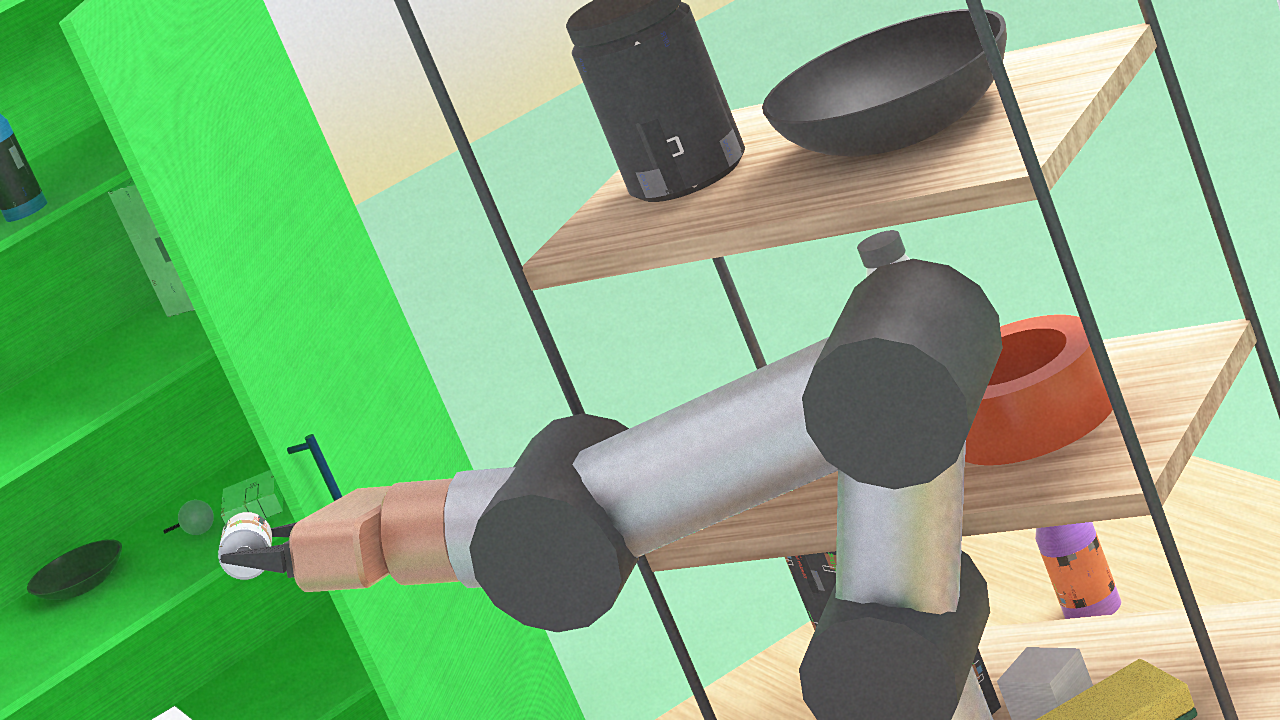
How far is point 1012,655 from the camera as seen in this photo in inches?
85.21

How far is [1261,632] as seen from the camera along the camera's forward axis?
206.2cm

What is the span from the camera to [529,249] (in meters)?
5.812

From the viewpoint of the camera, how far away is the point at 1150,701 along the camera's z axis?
1982 millimetres

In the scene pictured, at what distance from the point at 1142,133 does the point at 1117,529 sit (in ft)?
9.459

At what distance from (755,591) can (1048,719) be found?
2073mm

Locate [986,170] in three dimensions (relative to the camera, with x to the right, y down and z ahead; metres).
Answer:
(0.205, -0.112, 1.787)

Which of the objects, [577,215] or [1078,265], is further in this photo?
[1078,265]

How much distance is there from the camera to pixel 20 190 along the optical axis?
3.403m

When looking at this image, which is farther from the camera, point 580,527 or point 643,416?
point 643,416

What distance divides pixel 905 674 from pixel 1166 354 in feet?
1.086

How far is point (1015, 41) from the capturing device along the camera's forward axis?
19.143 ft

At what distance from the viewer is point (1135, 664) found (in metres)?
2.033

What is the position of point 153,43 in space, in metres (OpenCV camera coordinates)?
(-0.520, -0.338, 3.231)

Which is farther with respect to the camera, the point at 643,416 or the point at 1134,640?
the point at 643,416

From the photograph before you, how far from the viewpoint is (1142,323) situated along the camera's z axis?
439.6 cm

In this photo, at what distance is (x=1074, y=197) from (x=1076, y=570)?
2839 millimetres
